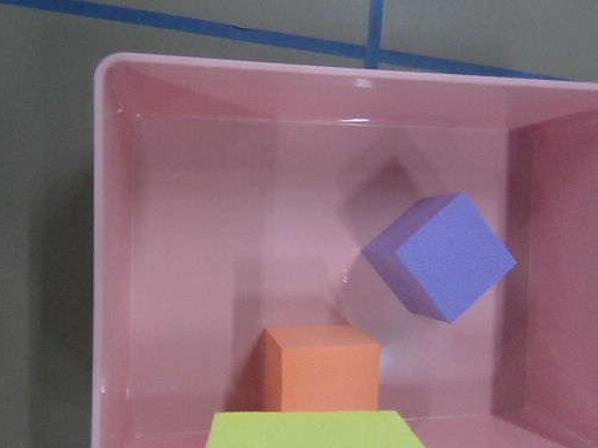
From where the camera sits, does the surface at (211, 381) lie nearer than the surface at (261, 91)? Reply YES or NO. NO.
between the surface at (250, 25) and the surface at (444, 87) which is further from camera The surface at (250, 25).
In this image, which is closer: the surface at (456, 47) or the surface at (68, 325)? The surface at (68, 325).
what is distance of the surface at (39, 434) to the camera 0.355 meters.
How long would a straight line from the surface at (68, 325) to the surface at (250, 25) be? 0.242 meters.
